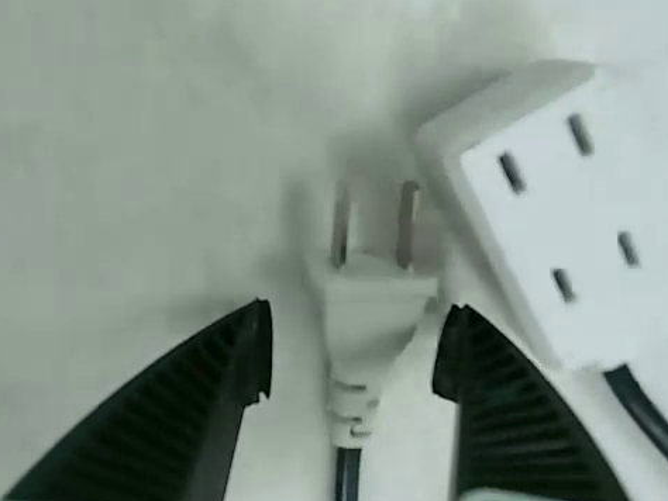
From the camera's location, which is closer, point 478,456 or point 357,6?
point 478,456

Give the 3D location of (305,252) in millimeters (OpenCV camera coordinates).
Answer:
(-6, 0, 124)

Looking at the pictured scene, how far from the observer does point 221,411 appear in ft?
0.338

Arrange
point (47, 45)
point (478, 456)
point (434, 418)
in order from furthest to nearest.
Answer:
point (434, 418)
point (47, 45)
point (478, 456)

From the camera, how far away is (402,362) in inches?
5.12

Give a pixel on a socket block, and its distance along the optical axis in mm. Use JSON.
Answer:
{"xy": [555, 210], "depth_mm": 101}

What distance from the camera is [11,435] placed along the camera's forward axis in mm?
126

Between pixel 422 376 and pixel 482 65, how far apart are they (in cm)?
6.2

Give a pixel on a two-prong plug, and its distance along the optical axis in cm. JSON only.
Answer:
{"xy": [365, 296], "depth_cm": 11.7}

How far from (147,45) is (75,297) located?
49 millimetres

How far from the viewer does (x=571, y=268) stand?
10.4 cm

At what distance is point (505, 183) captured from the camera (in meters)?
0.100

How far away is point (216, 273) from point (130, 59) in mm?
42

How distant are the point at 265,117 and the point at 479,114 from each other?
39mm

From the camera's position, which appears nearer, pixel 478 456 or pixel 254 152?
pixel 478 456

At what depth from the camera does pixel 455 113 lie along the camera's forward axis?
114 millimetres

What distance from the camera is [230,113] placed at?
4.63 inches

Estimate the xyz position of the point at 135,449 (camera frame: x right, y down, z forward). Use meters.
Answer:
(-0.028, 0.029, 0.091)

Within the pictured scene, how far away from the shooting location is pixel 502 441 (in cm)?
9.3
